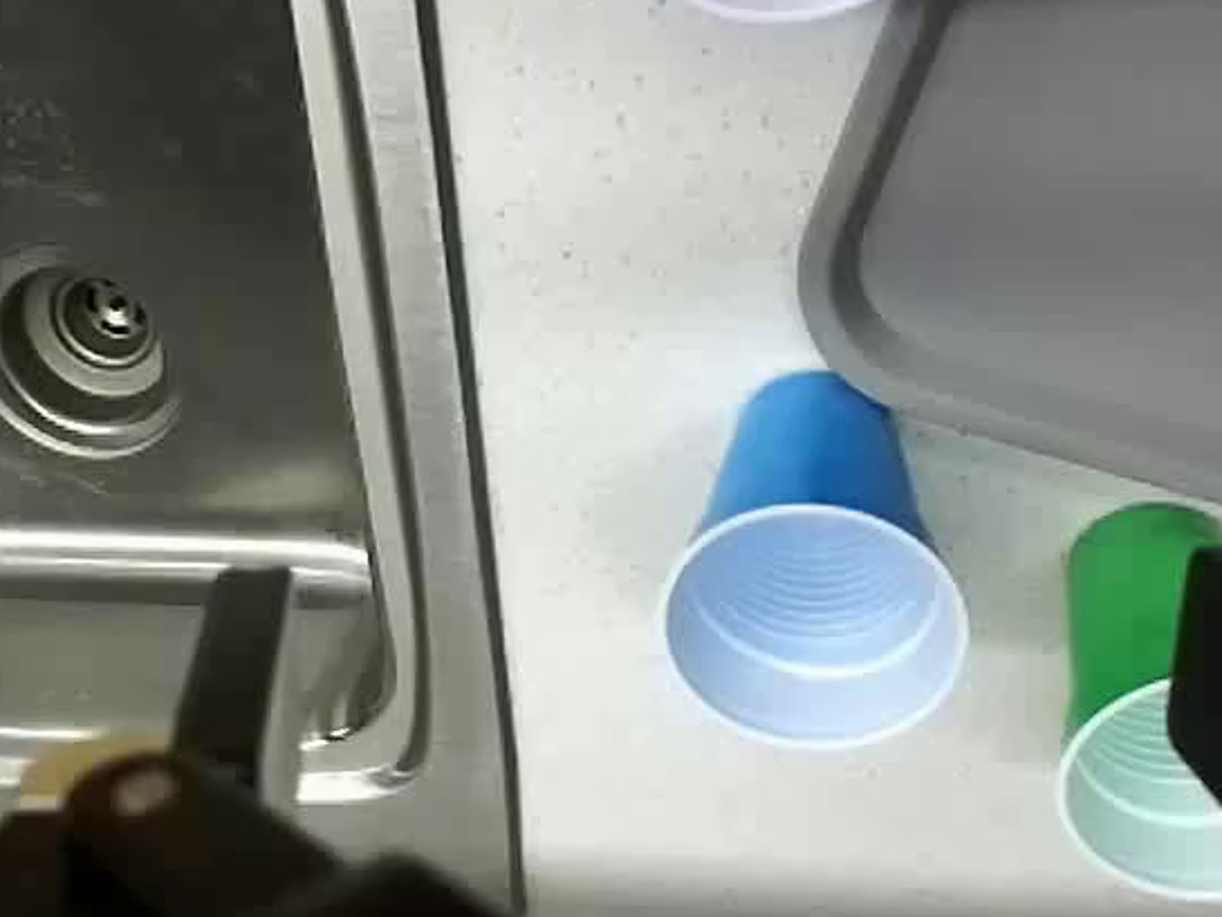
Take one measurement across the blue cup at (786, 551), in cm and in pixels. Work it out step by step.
True size: about 11.2 cm
Endpoints: (737, 425), (861, 743)
Apparent size = sqrt((861 - 737)^2 + (743 - 425)^2) = 341 px
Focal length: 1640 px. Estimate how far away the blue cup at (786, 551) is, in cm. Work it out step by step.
Depth = focal length * true size / apparent size = 1640 * 11.2 / 341 = 53.9 cm
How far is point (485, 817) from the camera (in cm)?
72.8
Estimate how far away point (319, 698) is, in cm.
73.7
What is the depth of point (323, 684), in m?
0.736
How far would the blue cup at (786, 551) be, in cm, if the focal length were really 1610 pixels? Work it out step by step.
Depth = focal length * true size / apparent size = 1610 * 11.2 / 341 = 52.9 cm
